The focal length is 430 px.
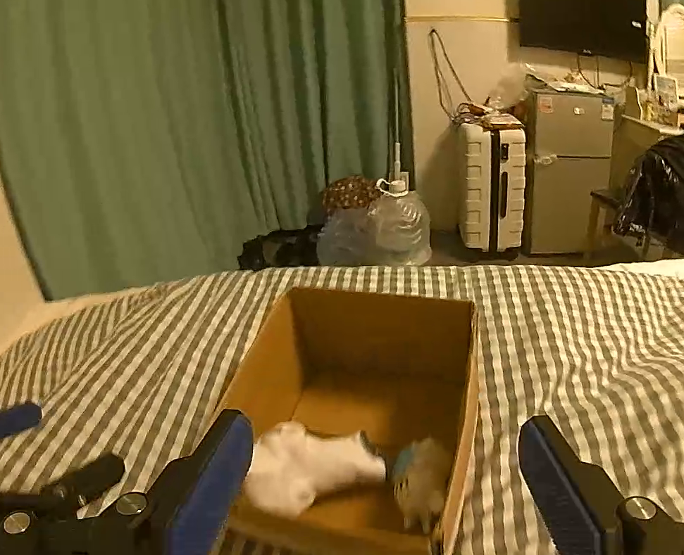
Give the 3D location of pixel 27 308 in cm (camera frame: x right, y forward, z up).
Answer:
(-70.2, 78.0, -5.6)

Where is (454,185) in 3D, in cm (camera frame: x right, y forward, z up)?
(59.0, 223.7, 49.8)

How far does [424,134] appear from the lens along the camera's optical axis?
215.0 cm

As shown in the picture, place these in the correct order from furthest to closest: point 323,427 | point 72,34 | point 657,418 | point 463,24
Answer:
point 463,24, point 72,34, point 323,427, point 657,418

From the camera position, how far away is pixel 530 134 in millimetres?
1727

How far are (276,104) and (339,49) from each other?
0.444 metres

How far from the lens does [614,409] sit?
32.1 cm

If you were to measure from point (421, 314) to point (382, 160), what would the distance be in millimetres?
2050

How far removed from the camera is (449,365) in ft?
1.346

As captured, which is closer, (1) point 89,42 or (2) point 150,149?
(1) point 89,42

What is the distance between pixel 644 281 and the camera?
51.3 centimetres

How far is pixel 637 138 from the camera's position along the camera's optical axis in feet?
5.449

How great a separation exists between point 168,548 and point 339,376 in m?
0.402

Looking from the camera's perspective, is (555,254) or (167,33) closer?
(167,33)

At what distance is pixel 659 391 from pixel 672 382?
0.060ft

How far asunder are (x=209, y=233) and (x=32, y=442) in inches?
63.44

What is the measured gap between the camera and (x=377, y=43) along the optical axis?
2.022 meters

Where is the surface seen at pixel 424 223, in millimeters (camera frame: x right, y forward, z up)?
(335, 1753, 224)

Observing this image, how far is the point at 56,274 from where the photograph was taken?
929mm

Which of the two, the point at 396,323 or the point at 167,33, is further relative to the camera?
the point at 167,33

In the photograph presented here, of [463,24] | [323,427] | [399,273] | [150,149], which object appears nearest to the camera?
[323,427]

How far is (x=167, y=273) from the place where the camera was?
4.868 ft

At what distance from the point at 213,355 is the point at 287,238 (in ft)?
6.330
